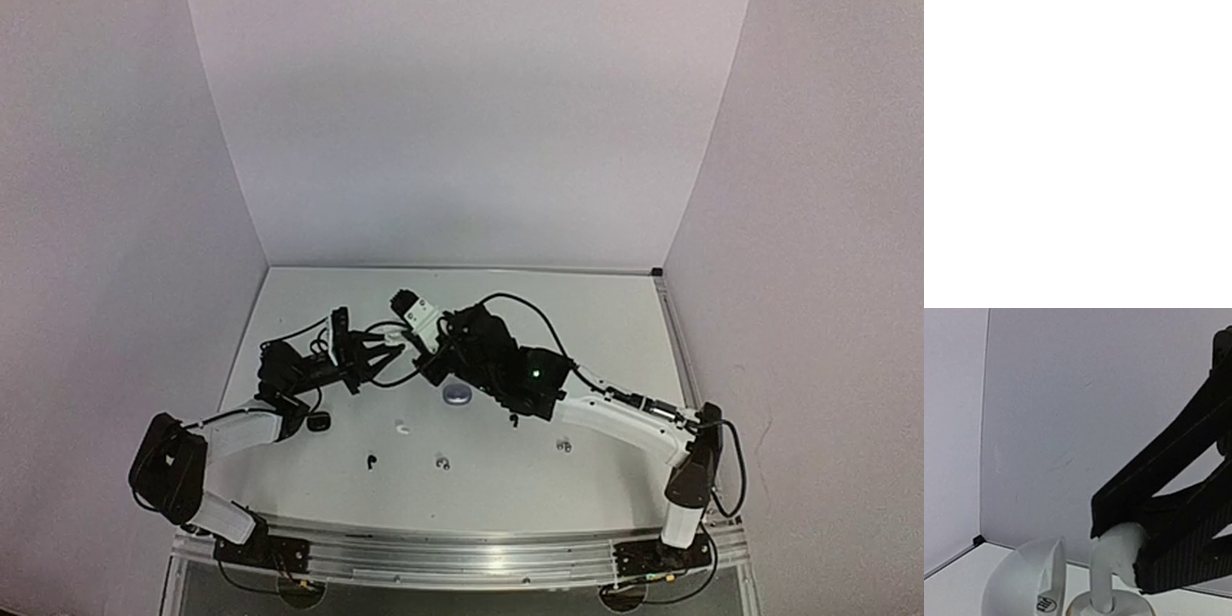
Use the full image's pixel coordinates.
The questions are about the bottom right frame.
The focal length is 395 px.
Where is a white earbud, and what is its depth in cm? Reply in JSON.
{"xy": [1112, 555], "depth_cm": 9.7}
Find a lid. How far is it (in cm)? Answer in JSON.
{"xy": [1020, 601], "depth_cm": 8.6}
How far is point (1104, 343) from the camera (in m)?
0.742
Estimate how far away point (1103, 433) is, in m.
0.788
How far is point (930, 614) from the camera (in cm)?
58.8
